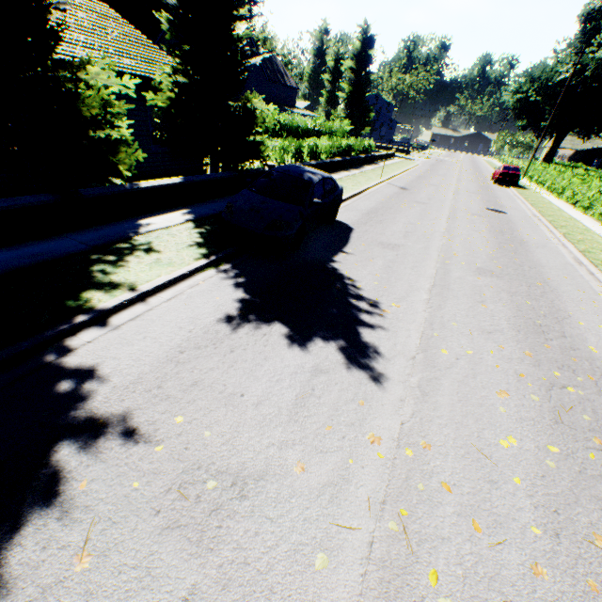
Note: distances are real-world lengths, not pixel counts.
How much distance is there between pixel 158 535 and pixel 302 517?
115cm

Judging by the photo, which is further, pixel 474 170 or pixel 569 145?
pixel 569 145

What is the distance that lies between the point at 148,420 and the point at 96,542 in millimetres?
1063

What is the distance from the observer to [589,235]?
13406 mm

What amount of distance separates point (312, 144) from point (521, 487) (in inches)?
742

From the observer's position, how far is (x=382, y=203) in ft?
46.3

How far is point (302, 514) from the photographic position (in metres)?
2.61

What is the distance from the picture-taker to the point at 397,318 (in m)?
5.55

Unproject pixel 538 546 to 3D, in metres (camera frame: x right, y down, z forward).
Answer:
(2.07, 2.14, 2.62)

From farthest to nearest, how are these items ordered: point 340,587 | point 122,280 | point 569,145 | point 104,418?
1. point 569,145
2. point 122,280
3. point 104,418
4. point 340,587

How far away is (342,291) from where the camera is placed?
6.18 metres

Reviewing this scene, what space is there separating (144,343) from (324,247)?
5315 millimetres

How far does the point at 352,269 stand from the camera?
23.6 ft

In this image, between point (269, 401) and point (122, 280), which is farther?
point (122, 280)

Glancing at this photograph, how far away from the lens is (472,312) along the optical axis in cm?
611

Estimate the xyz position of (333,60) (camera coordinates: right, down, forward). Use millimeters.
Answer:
(6627, -49079, 61469)

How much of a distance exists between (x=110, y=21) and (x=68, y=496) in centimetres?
1570

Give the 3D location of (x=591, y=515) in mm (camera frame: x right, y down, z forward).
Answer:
(2806, 2078, 2910)

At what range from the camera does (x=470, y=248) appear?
32.2ft

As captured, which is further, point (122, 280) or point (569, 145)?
point (569, 145)

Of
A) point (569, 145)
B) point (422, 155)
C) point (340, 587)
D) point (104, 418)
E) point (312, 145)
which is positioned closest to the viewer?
point (340, 587)

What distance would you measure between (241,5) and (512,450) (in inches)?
2512

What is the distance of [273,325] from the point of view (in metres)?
4.87
